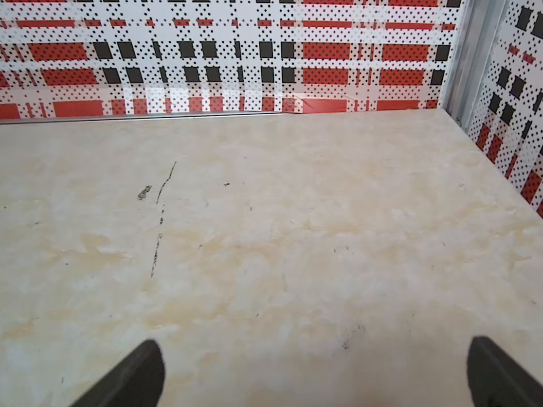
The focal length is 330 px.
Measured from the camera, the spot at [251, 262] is 26.7 centimetres away.
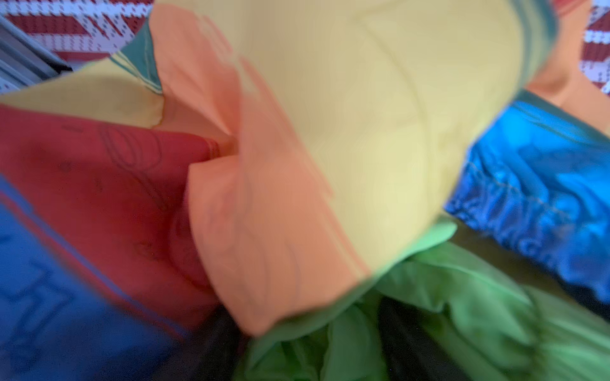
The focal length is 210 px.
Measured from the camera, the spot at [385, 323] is 7.7 centimetres away.
